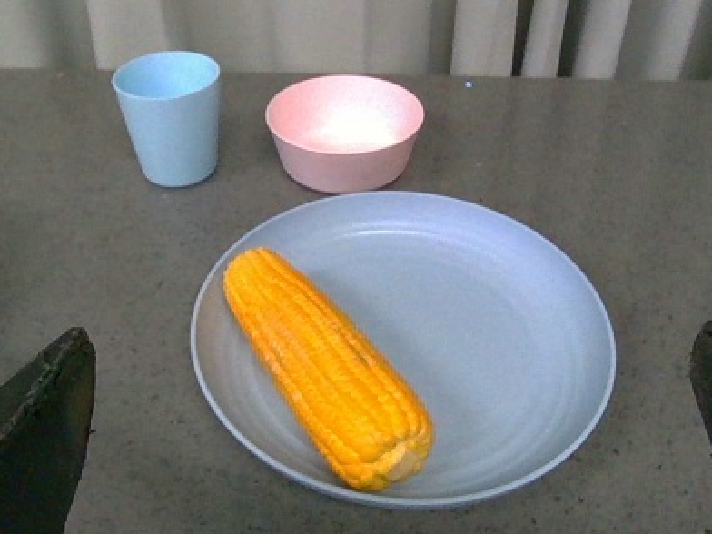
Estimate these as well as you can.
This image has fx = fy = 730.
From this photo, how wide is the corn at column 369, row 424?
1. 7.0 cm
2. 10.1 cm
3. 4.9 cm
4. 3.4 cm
3. 4.9 cm
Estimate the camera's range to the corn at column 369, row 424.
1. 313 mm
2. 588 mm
1. 313 mm
